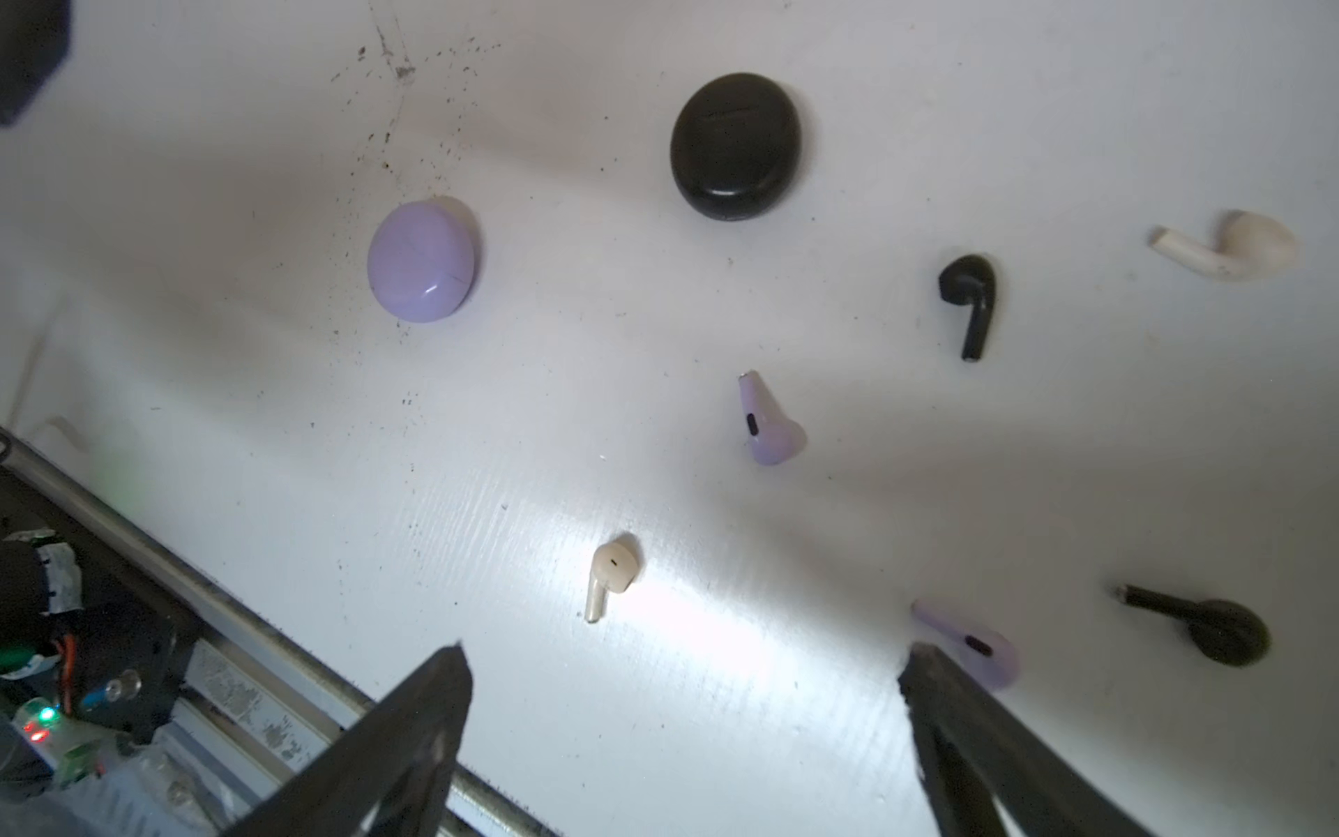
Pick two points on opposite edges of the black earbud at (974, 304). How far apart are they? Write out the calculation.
Real size ≈ 2.6 cm
Edge pixels: (958, 259), (986, 338)
Apparent size = sqrt((986 - 958)^2 + (338 - 259)^2) = 84 px
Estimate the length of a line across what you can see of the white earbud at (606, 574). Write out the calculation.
Real size ≈ 2.7 cm
Edge pixels: (585, 604), (626, 548)
Apparent size = sqrt((626 - 585)^2 + (604 - 548)^2) = 69 px
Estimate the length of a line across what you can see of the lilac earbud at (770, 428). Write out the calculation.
Real size ≈ 3.3 cm
Edge pixels: (743, 373), (786, 459)
Apparent size = sqrt((786 - 743)^2 + (459 - 373)^2) = 96 px
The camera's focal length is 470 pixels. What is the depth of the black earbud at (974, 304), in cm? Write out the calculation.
Distance = focal length * real size / apparent size = 470 * 2.6 / 84 = 14.5 cm
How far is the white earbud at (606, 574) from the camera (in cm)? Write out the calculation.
Distance = focal length * real size / apparent size = 470 * 2.7 / 69 = 18.4 cm
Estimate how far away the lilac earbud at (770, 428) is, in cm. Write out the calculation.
Distance = focal length * real size / apparent size = 470 * 3.3 / 96 = 16.2 cm
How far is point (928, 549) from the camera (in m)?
0.161
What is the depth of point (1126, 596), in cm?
14.2
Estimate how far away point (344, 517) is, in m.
0.223
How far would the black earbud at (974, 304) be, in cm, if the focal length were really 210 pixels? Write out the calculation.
Distance = focal length * real size / apparent size = 210 * 2.6 / 84 = 6.5 cm
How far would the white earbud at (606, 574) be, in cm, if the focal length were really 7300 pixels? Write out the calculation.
Distance = focal length * real size / apparent size = 7300 * 2.7 / 69 = 285.7 cm
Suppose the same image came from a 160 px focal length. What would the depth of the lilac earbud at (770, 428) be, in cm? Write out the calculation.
Distance = focal length * real size / apparent size = 160 * 3.3 / 96 = 5.5 cm
